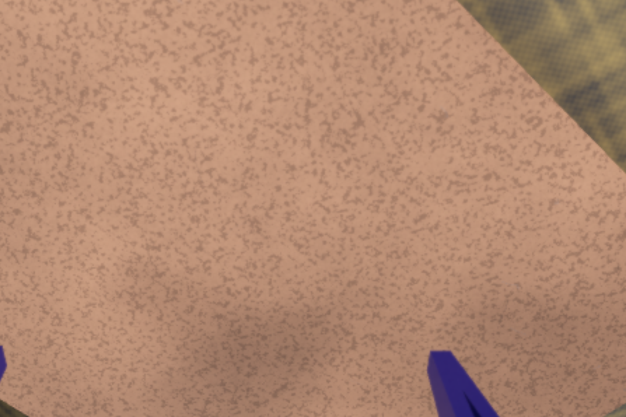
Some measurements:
> What's the horizontal offset of the box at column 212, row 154 from the tool tip in this view?
Left by 0.1 inches.
> In this image, how far are the gripper's fingertips from the point at column 297, row 336?
Approx. 1.8 inches.
> How far does the hand have to reach forward to get level with the box?
Approx. 1.4 inches.
> Estimate the vertical offset, in the gripper's own frame, from the end-effector axis to the box.
Up by 1.1 inches.
